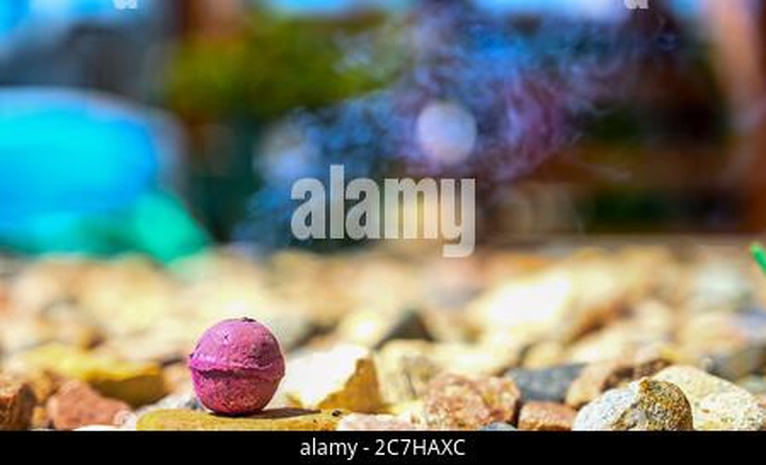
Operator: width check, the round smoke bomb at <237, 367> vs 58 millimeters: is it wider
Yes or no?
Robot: no
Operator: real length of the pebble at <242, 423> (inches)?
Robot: 2.4 inches
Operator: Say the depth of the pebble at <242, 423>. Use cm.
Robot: 59.3 centimeters
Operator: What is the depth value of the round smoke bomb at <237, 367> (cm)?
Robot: 60.3 centimeters
